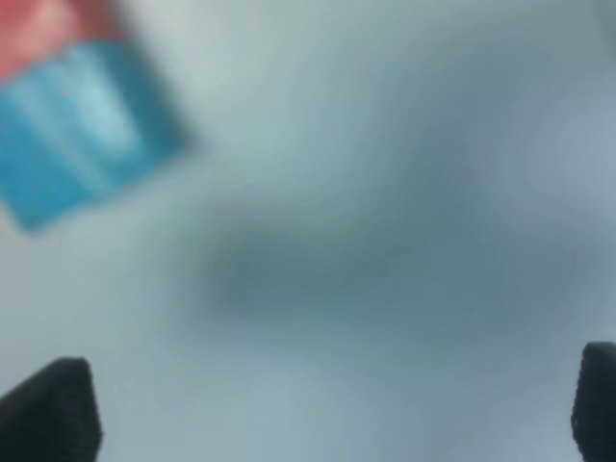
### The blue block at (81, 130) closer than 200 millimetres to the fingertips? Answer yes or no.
yes

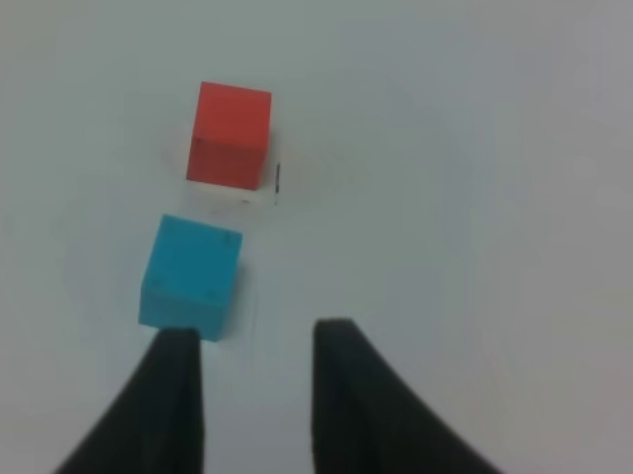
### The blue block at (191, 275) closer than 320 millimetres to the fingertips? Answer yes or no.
yes

